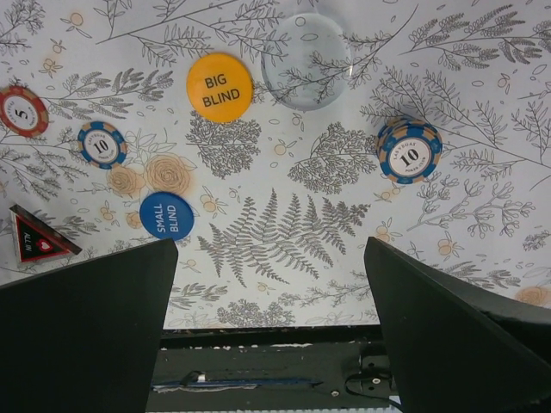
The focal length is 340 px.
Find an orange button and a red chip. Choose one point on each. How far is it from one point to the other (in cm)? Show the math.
Orange button: at (219, 79), depth: about 24.4 cm
Red chip: at (23, 114), depth: about 26.6 cm
Difference in the image plane: about 16.1 cm
Depth difference = 26.6 - 24.4 = 2.2 cm
Straight-line distance = sqrt(difference in the image plane^2 + depth difference^2) = sqrt(16.1^2 + 2.2^2) = 16.2 cm
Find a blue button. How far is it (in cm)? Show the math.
Pixel: (165, 214)
Opposite edges: (139, 212), (194, 219)
Span in the image = sqrt((194 - 139)^2 + (219 - 212)^2) = 55 px
Real span: about 5.0 cm
Depth = focal length * real span / span in the image = 340 * 5.0 / 55 = 30.9 cm
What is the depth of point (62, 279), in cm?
8.1
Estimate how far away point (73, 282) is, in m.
0.084
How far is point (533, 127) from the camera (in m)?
0.247
